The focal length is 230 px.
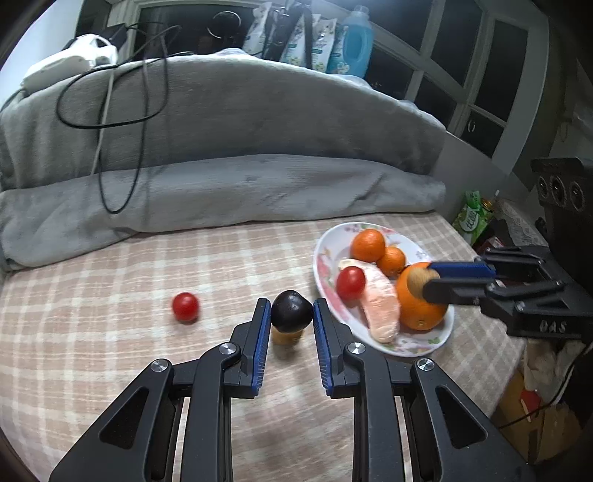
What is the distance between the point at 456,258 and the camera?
0.352 m

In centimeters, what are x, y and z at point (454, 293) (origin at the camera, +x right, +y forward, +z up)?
(10.5, 11.8, -3.1)

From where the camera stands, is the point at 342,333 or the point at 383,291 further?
the point at 383,291

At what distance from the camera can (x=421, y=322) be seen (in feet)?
0.604

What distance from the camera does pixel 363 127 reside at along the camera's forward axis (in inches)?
12.42

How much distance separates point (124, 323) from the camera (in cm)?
15.8

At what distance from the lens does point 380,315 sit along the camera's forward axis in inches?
7.31

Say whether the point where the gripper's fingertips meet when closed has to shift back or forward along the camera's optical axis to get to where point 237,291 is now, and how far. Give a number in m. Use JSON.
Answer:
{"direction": "forward", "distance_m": 0.086}

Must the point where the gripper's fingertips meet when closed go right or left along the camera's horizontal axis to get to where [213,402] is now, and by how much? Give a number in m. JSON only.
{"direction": "left", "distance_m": 0.023}

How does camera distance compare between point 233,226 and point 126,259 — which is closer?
point 126,259

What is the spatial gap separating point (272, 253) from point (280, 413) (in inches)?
6.80

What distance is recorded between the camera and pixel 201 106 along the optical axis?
212 millimetres

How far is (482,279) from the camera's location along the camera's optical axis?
0.110 meters

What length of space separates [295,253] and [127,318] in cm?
20.0

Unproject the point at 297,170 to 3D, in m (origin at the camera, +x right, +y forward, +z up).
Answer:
(0.007, 0.298, 0.102)

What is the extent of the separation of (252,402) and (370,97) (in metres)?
0.401

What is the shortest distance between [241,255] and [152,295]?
0.108m

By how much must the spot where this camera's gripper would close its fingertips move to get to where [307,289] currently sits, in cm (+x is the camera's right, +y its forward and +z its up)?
(1.7, 10.8, -1.1)

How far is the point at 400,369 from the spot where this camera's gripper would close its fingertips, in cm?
7.4

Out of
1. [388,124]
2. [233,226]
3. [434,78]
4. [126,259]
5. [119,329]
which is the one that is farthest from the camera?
[434,78]

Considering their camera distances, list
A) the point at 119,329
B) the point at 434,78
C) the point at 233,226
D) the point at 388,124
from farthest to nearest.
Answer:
the point at 434,78 > the point at 388,124 > the point at 233,226 > the point at 119,329

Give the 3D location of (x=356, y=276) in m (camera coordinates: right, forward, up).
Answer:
(0.060, 0.208, -0.028)

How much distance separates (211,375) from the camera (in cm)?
6.5

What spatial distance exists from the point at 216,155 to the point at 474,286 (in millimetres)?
301

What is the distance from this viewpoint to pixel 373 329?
17.7cm

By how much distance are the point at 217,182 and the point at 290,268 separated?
0.129 meters
